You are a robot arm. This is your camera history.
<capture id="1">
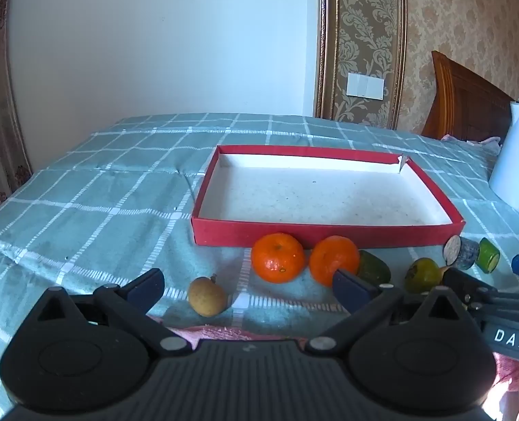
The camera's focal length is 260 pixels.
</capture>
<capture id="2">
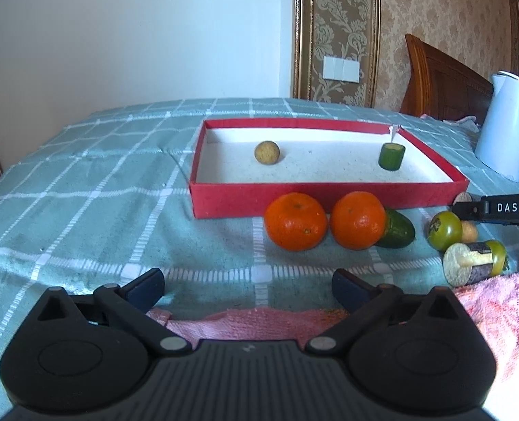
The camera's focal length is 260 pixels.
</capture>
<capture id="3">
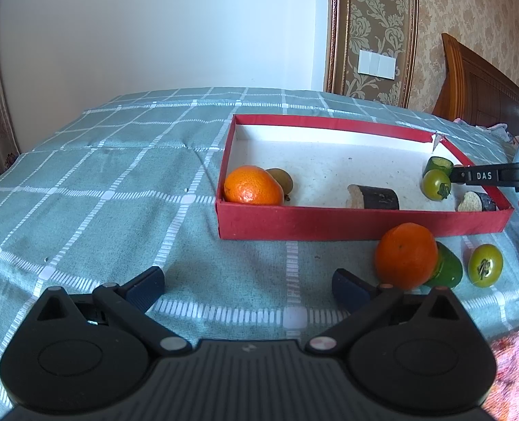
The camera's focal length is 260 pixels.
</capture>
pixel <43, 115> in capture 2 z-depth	63 cm
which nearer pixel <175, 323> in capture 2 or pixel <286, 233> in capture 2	pixel <175, 323> in capture 2
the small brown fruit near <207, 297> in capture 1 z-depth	17 cm
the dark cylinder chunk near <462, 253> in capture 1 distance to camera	20 cm
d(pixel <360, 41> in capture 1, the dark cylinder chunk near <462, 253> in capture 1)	86 cm
